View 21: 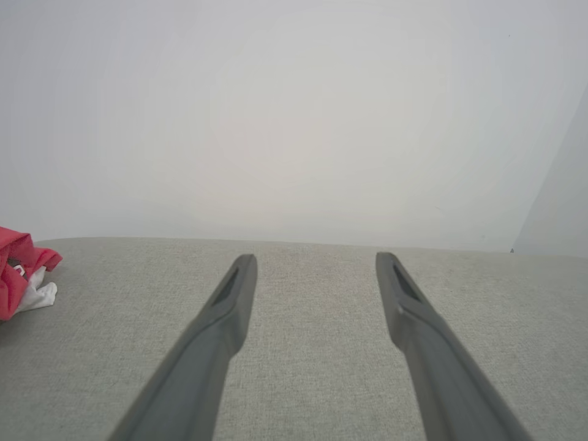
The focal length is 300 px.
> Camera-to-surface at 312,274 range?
About 370 mm
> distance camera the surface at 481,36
About 494 mm
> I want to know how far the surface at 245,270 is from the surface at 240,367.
About 195 mm
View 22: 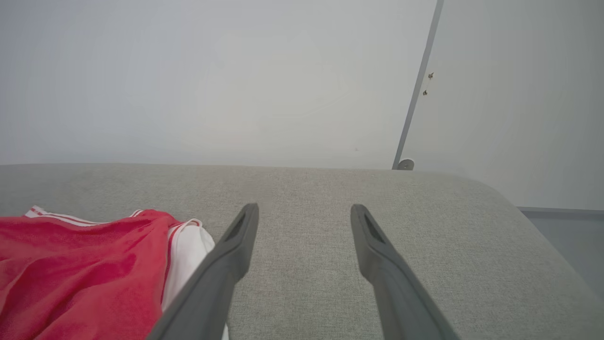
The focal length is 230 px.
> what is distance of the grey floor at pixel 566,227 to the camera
About 739 mm
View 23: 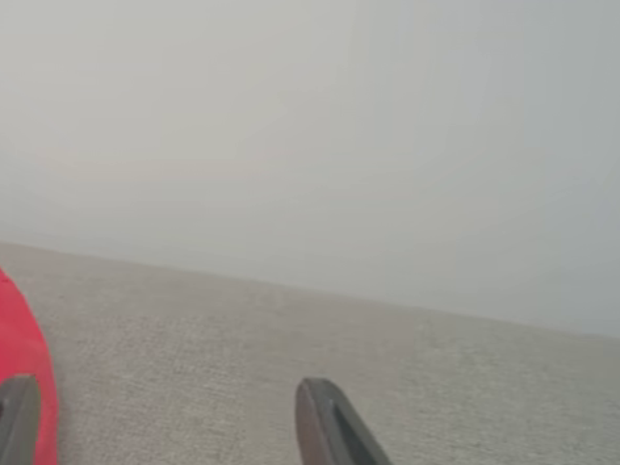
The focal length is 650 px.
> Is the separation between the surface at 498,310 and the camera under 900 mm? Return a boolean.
True
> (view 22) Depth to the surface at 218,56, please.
About 456 mm
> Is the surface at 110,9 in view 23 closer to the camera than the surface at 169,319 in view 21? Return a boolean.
False
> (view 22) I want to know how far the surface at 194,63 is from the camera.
About 465 mm
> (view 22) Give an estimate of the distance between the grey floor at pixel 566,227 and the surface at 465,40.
About 754 mm
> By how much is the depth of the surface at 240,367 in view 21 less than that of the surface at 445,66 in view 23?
263 mm
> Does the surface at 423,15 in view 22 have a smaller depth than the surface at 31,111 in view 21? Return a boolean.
True
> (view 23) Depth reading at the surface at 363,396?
About 328 mm
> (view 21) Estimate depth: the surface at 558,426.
About 208 mm
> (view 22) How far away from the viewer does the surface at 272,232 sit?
About 279 mm
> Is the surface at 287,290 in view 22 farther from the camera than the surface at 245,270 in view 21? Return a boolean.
True
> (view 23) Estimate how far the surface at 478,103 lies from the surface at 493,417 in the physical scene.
About 268 mm
